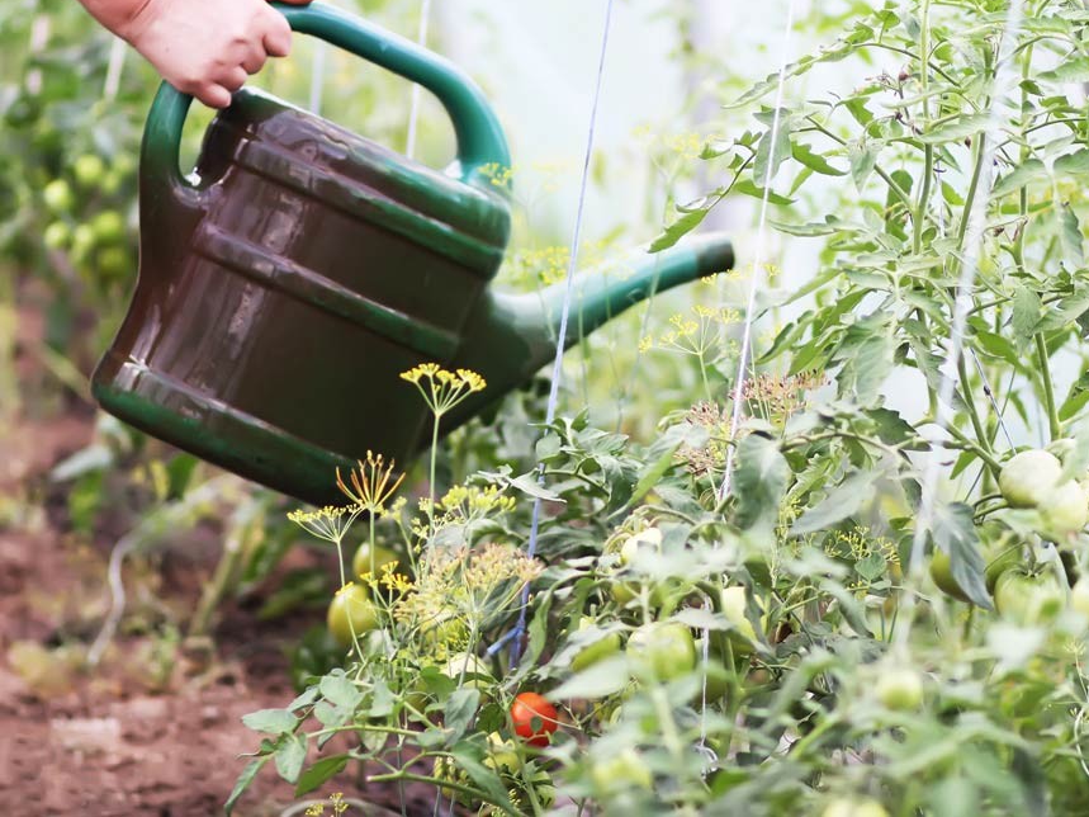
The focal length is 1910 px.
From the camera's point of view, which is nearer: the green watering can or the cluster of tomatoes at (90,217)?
green watering can
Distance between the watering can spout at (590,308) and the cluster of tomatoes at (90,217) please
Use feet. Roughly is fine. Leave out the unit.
3
